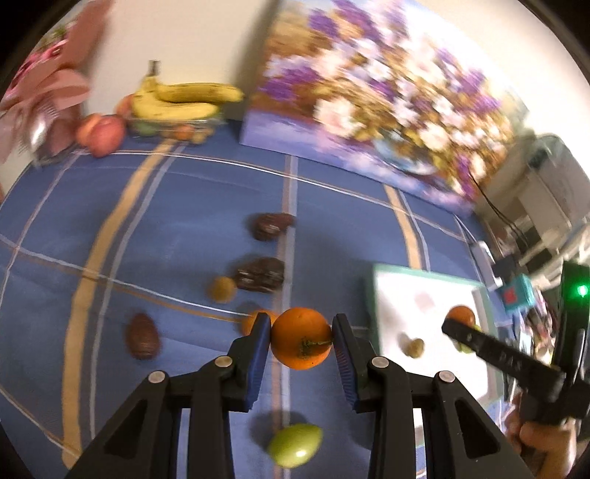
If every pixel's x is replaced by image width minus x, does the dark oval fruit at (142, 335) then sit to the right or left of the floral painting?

right

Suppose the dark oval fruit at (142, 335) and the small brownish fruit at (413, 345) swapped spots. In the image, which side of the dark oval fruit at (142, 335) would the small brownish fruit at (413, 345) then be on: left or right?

left

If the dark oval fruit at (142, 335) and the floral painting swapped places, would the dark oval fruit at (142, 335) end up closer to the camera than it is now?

no

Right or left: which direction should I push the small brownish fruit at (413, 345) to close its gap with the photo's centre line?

left

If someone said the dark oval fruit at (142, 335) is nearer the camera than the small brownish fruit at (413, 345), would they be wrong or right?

right

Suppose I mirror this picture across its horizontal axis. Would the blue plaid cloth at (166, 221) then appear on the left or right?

left

